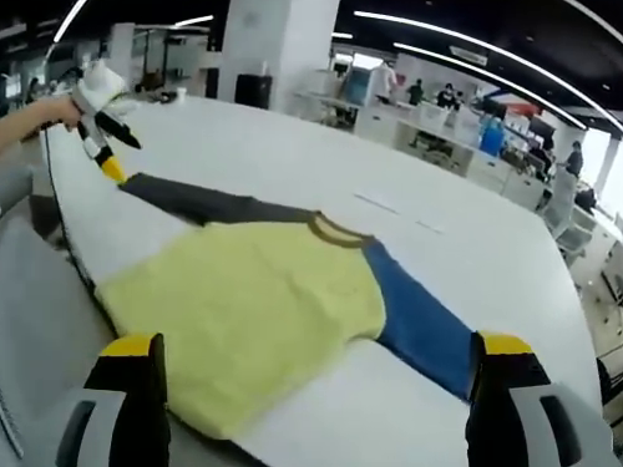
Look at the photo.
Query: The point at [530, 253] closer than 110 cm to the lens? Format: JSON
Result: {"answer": true}
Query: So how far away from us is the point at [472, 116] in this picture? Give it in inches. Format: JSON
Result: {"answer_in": 76.1}
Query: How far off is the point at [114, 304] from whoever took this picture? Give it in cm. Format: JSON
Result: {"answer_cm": 27.2}
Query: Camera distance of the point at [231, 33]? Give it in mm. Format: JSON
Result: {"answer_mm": 2529}
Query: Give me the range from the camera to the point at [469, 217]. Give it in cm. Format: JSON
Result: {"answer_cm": 68.2}
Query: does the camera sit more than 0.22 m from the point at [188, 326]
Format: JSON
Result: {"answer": true}
